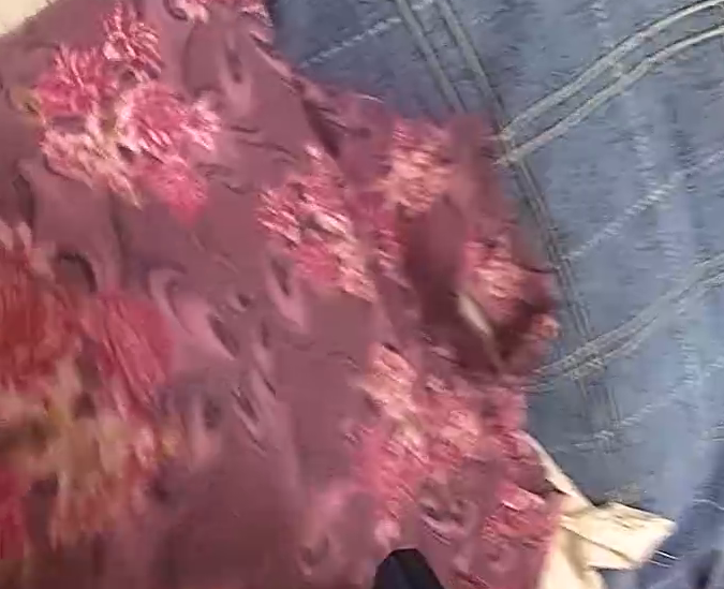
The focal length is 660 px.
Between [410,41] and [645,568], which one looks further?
[645,568]

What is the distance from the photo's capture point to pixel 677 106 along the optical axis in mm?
261

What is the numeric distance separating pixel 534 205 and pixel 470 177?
0.040m

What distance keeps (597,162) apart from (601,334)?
95 millimetres

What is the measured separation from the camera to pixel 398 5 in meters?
0.210

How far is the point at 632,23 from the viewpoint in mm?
235

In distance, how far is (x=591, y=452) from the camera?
1.231 feet

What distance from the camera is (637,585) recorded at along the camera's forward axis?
0.492 metres

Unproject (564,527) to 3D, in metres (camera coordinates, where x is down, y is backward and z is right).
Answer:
(0.136, -0.381, 0.132)

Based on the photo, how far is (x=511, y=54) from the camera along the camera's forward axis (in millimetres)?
230

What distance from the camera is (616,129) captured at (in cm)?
26.0

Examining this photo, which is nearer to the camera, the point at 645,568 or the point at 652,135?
the point at 652,135

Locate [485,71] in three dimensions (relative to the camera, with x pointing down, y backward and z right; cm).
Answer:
(-8.2, -23.2, 4.8)

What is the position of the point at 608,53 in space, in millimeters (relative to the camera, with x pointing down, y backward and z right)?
(-96, -239, 102)

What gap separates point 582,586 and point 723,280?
21.7cm

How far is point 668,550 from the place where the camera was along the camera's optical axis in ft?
1.522

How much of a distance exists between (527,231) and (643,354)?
0.390 feet

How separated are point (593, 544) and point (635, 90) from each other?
11.02 inches

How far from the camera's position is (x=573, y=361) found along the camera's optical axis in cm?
32.9

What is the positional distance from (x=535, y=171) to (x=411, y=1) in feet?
0.285
